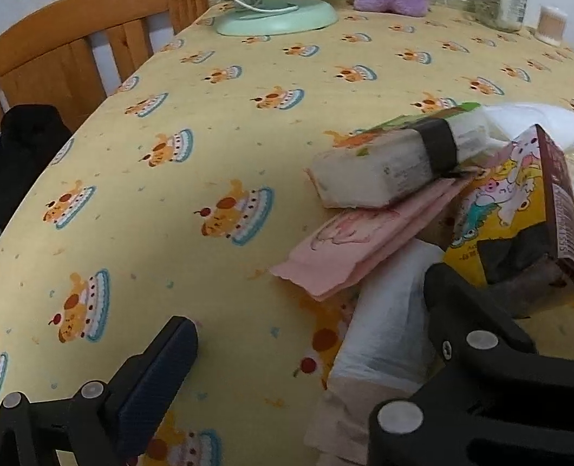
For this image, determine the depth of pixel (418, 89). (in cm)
23.5 cm.
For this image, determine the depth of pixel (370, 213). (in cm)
12.1 cm.
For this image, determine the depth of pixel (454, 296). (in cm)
8.2 cm.
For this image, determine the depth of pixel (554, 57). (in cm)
32.2 cm.
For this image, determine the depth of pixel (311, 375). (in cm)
10.6 cm.
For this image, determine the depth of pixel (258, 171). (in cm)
18.0 cm.
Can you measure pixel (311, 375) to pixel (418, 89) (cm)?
They're about 23.0 cm apart.
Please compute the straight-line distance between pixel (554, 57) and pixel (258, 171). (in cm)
Approximately 48.4 cm.
